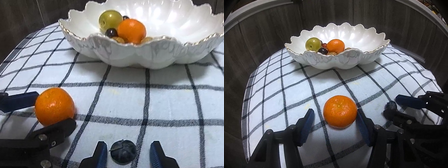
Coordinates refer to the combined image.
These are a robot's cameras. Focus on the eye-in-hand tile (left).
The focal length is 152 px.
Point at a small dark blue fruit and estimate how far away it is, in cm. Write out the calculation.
Pixel: (123, 152)
Edge pixels: (111, 156), (136, 147)
Size in pixels = sqrt((136 - 111)^2 + (156 - 147)^2) = 27 px
Actual size: about 2.3 cm
Distance = focal length * actual size / size in pixels = 152 * 2.3 / 27 = 12.9 cm
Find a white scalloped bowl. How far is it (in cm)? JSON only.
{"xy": [150, 55], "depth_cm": 14.6}
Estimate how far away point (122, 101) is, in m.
0.172
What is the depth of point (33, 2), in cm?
34.8
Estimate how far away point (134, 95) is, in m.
0.177
